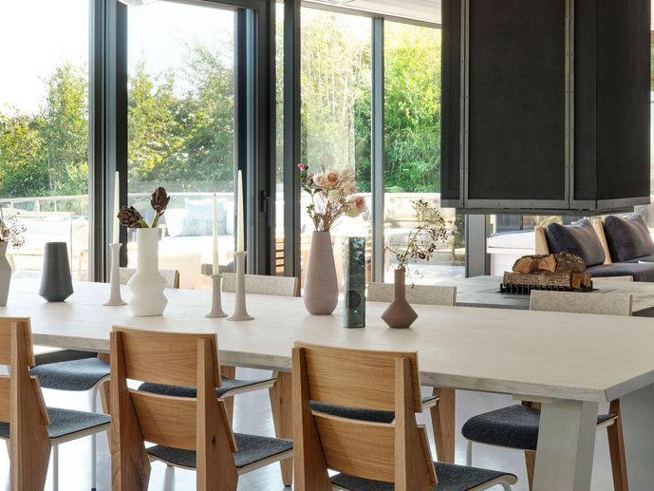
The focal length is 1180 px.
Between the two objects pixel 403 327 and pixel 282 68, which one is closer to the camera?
pixel 403 327

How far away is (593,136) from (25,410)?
3.45 metres

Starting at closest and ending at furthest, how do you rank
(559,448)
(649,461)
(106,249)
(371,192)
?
1. (559,448)
2. (649,461)
3. (106,249)
4. (371,192)

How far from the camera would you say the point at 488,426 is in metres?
3.70

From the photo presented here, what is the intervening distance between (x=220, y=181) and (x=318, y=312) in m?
4.33

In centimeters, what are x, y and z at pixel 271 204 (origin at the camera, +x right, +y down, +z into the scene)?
(-40, -30, 870)

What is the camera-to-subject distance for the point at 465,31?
631 centimetres

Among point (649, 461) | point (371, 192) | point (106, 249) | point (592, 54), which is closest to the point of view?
point (649, 461)

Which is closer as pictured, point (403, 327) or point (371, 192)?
point (403, 327)

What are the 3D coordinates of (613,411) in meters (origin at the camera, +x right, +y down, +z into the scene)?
(0.94, 0.55, 3.82)

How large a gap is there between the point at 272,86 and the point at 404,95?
205 centimetres

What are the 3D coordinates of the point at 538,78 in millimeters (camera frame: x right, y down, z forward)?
(1097, -865, 6101)

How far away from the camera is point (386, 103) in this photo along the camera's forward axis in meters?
10.2

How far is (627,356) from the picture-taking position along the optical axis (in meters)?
3.22

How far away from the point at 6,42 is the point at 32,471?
13.4ft

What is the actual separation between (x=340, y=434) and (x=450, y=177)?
3.65 m

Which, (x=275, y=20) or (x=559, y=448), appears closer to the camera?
(x=559, y=448)

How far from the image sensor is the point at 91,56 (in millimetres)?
7547

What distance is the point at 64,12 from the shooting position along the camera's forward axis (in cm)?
740

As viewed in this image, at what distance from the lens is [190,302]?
4733mm

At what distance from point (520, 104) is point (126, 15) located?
2859 mm

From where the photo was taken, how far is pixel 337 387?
2915mm

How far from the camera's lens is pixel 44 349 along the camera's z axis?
7606 millimetres
